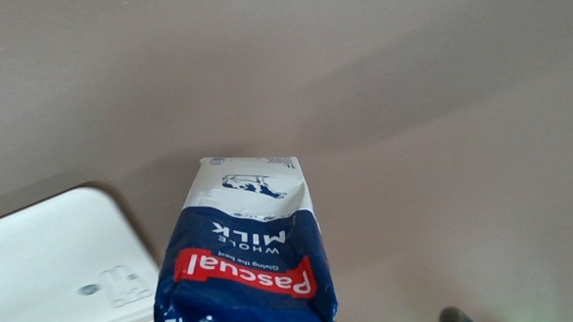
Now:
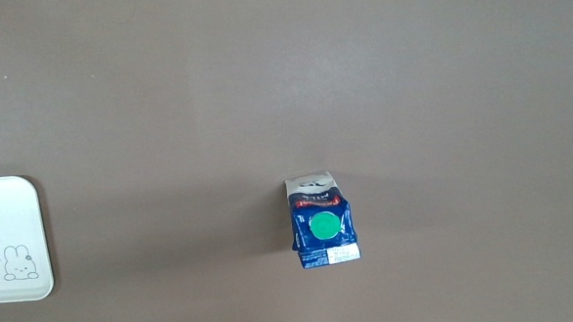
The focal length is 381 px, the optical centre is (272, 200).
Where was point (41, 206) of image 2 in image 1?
[123, 210]
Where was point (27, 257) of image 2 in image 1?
[133, 276]
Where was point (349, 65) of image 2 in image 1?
out of view
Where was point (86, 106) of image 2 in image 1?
[134, 55]
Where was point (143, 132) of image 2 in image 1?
[230, 69]
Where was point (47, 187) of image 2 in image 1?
[122, 187]
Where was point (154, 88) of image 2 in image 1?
out of view
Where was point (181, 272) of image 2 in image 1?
[325, 238]
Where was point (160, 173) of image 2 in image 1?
[269, 122]
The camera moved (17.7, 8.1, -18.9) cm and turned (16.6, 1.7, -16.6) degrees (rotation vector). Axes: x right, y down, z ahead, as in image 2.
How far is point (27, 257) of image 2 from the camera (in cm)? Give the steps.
In image 1: (133, 276)
Lens distortion: small
Without the rotation = (133, 276) rotated by (-16.6, -1.7, 16.6) degrees = (72, 350)
Shift in y = 350 - 257 = 93 px
Pixels from centre = 350 - 200 = 150 px
Depth = (focal length * move down - pixels from centre * move ahead) / shift = (381 * 8.1 - 150 * (-18.9)) / 93 = (3086.1 - (-2835)) / 93 = 5921.1 / 93 = 63.7 cm
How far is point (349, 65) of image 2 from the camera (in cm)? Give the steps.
In image 1: out of view, so can't triangulate
Depth by eye ~ 59.8 cm
